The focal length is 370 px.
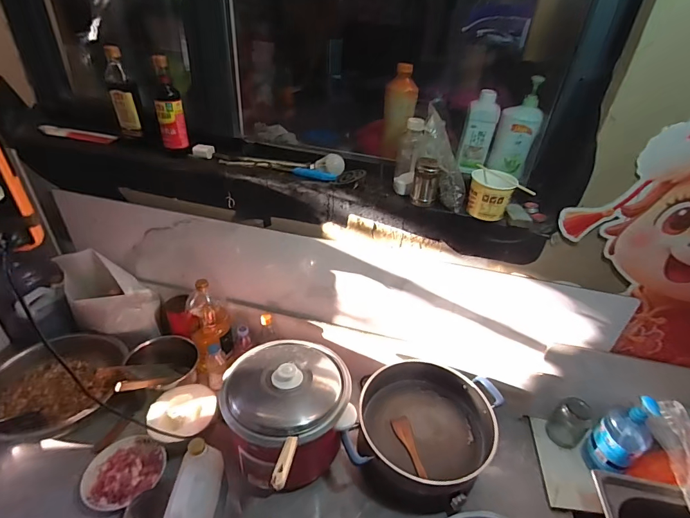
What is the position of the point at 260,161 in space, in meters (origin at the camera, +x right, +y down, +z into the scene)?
(-0.233, -0.268, 1.043)

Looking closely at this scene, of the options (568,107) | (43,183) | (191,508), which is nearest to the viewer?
(191,508)

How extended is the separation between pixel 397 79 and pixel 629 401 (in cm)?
113.4

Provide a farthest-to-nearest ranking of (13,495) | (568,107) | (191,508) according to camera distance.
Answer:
(13,495) > (568,107) > (191,508)

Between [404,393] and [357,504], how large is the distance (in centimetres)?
30.1

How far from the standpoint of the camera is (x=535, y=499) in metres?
0.928

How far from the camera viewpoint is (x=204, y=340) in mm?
1142

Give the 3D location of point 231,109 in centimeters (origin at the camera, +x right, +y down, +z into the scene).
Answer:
(-30.8, -40.9, 104.1)

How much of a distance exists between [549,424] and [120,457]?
1.188 metres

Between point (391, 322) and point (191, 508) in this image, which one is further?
point (391, 322)

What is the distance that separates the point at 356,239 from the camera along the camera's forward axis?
0.994 meters

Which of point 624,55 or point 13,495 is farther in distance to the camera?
point 13,495

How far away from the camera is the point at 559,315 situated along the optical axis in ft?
3.076

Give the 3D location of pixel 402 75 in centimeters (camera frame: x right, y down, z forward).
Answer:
(15.4, -47.8, 96.6)

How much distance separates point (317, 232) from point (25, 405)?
0.932 meters

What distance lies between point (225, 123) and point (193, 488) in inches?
34.76

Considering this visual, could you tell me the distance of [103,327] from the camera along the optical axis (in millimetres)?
1165

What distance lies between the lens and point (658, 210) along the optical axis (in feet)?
2.543

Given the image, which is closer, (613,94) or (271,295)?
(613,94)

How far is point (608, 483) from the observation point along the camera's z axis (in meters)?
0.859

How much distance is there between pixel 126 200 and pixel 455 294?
101.1cm

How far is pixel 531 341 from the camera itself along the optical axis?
991 mm

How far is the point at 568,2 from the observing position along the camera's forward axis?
834 mm
